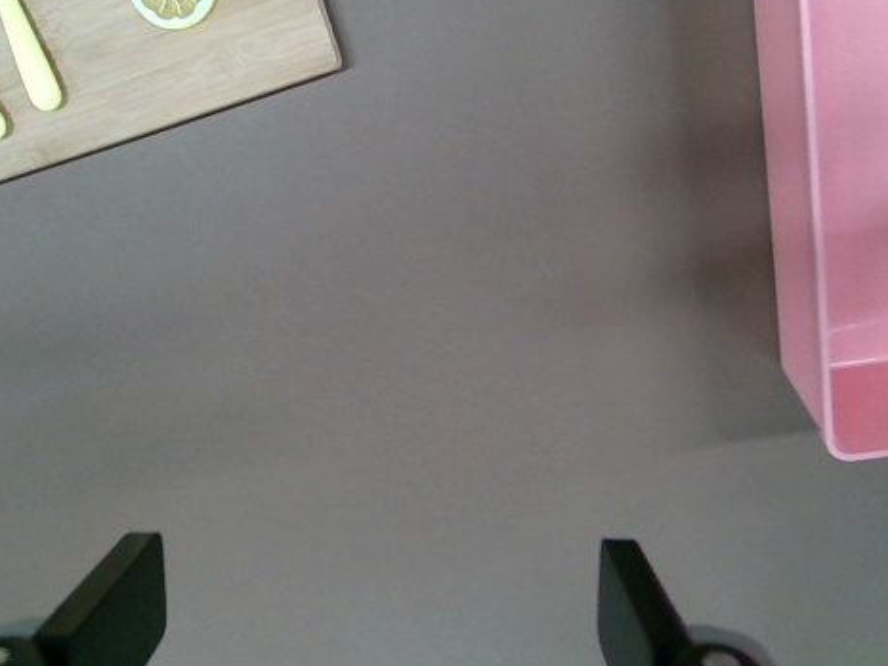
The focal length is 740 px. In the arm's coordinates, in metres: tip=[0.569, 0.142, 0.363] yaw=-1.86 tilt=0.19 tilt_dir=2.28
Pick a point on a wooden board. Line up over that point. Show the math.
Wooden board: pixel (136, 79)
Where the gripper would land: (468, 228)
Gap right in the picture ≈ -0.221 m
Gap up in the picture ≈ 0.104 m
Picture right, in the arm's axes = (cos(yaw), sin(yaw)) = (cos(-1.86), sin(-1.86)) = (-0.285, -0.958)
Picture up, in the arm's axes = (-sin(yaw), cos(yaw)) = (0.958, -0.285)
Move = gap right × picture right + gap up × picture up = -0.221 × (-0.285, -0.958) + 0.104 × (0.958, -0.285) = (0.163, 0.182) m
Goal = tip + move = (0.569, 0.142) + (0.163, 0.182) = (0.732, 0.324) m
Distance to move = √(0.163² + 0.182²) = 0.244 m
Lined up before the move (within 0.02 m)? 0.244 ≥ 0.02, so no
